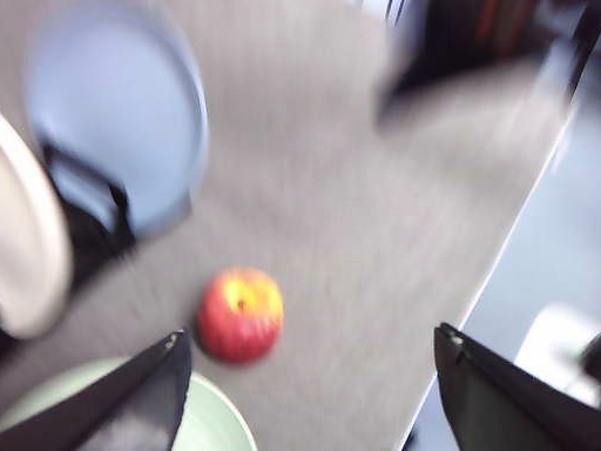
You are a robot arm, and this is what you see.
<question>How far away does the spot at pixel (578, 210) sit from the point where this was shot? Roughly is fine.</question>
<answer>The spot at pixel (578, 210) sits about 68 inches away.</answer>
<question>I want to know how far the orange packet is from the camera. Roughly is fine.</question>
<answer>I don't see the orange packet anywhere in the frame.</answer>
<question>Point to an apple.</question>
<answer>(242, 315)</answer>
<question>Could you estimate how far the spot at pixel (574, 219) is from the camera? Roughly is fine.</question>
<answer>Its depth is about 67 inches.</answer>
